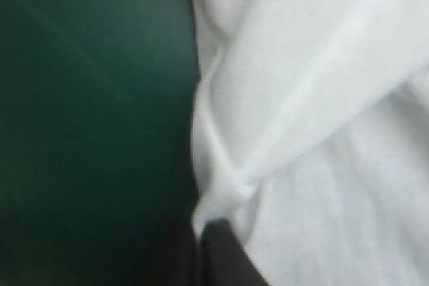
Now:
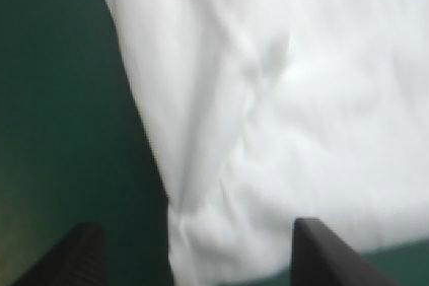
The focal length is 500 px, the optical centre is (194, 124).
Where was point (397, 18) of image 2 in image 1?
out of view
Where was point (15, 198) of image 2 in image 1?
out of view
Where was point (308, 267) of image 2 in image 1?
on the gripper
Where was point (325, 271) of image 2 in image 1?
on the gripper
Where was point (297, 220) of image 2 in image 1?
on the gripper
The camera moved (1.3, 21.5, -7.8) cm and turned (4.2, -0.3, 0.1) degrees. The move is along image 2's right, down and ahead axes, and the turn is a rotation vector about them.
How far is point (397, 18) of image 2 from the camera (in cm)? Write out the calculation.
In image 1: out of view, so can't triangulate
Depth: about 20.6 cm
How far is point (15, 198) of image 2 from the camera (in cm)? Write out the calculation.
In image 1: out of view, so can't triangulate
Depth: about 20.2 cm
